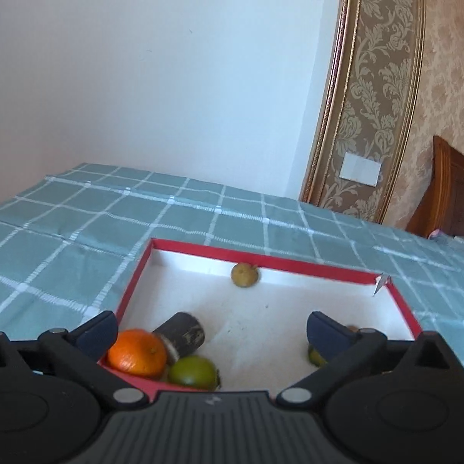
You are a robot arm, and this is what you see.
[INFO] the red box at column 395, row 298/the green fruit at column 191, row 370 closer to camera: the green fruit
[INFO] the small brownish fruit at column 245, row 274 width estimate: 3.4 centimetres
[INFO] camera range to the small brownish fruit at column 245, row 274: 31.7 centimetres
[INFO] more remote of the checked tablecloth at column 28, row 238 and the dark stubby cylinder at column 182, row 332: the checked tablecloth
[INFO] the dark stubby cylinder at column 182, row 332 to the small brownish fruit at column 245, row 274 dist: 12.7 centimetres
